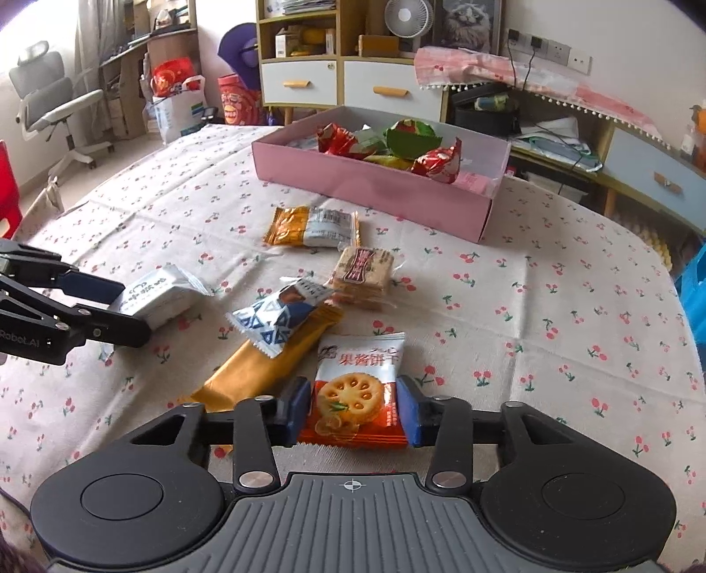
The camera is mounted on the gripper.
Compute the norm of the vector from pixel [399, 306] to pixel [467, 536]. Give it in centimetres.
Answer: roughly 17.5cm
Compute the norm of the vector from pixel [486, 262] to pixel [510, 332]. Give it in centimetres.
Answer: roughly 7.1cm
Compute the norm of the vector from pixel [158, 389] to pixel [280, 438]. Give it in centimetres.
Answer: roughly 11.5cm
Tell me if pixel [463, 270] is farther away than pixel [510, 332]. Answer yes or no.
Answer: yes
Taking pixel [467, 536] as the closer one, how much farther is pixel [399, 306]? Give it in centimetres.
Answer: roughly 17.1cm
What's the z-distance of pixel [280, 438] from the camera? Give it in centimetres.
Answer: roughly 9.0cm
Out of pixel [486, 262] and pixel [158, 389], which one is the farther away?
Answer: pixel [486, 262]
